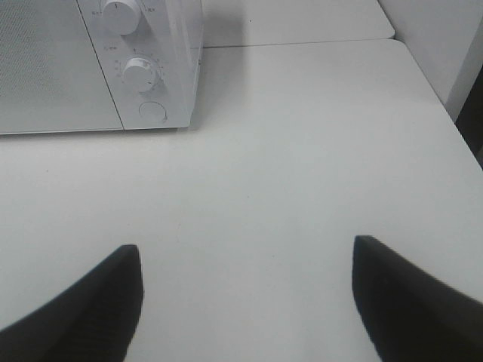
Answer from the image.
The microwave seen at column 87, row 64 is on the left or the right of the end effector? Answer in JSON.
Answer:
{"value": "left"}
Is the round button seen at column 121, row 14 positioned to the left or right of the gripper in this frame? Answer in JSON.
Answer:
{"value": "left"}
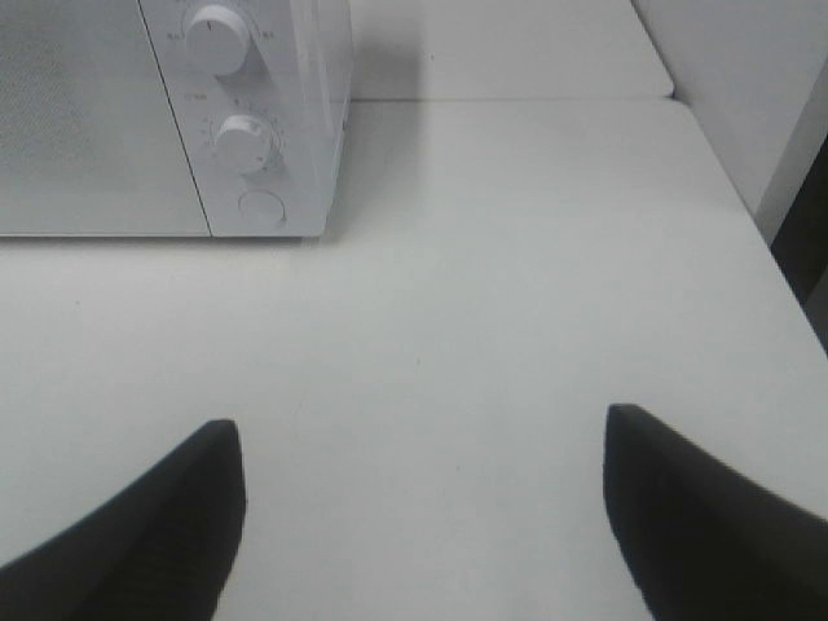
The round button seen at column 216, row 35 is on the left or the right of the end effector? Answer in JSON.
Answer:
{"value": "left"}
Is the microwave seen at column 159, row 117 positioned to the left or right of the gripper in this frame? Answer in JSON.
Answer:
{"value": "left"}
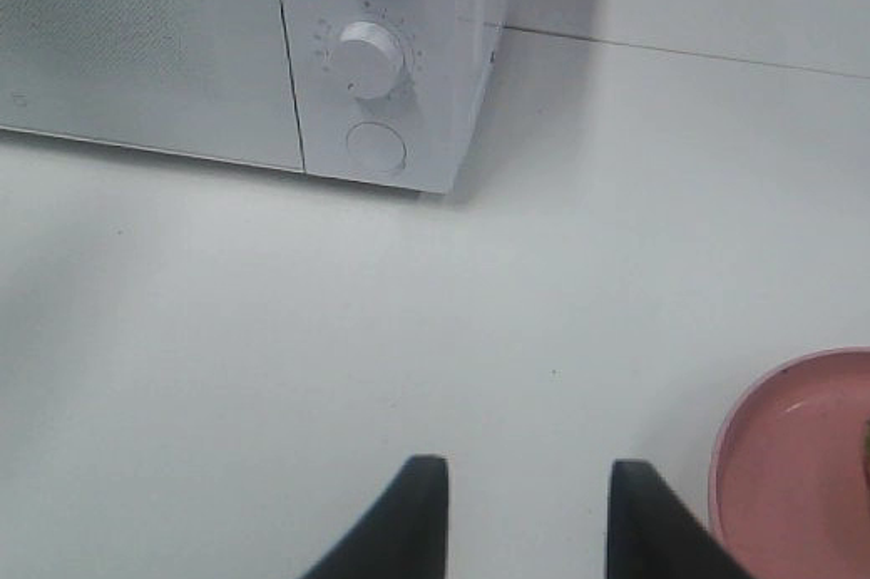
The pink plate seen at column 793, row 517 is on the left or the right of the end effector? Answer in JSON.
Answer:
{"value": "right"}
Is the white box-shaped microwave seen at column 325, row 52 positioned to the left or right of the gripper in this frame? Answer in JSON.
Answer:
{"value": "left"}
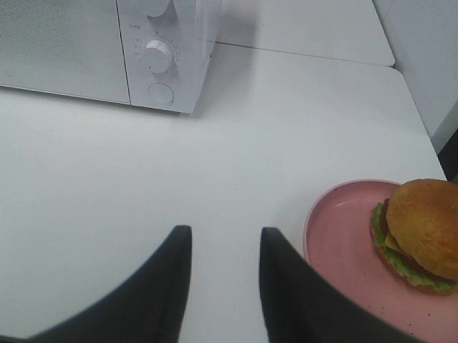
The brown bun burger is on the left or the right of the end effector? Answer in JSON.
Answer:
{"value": "right"}
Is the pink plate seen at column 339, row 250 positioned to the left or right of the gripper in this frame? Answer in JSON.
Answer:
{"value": "right"}
